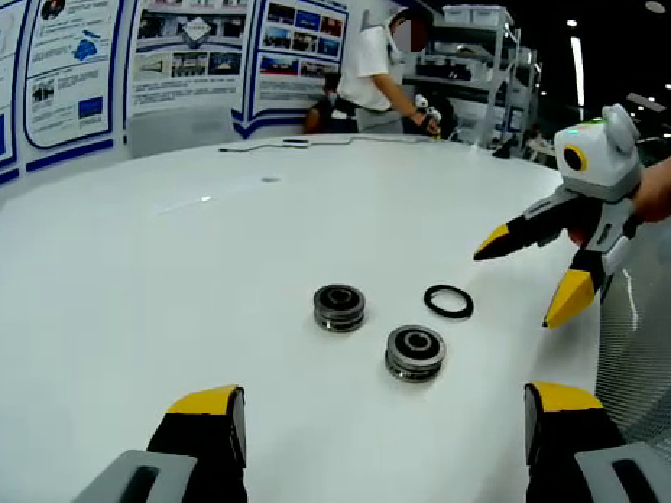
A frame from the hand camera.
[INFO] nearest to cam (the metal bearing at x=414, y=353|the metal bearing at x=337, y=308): The metal bearing at x=414, y=353.
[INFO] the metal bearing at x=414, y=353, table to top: 2.1 cm.
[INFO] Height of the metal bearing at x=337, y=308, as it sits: 2.0 cm.
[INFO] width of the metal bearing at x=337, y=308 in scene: 3.8 cm.
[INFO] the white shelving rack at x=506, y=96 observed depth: 267.3 cm.
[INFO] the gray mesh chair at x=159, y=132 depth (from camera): 81.9 cm.
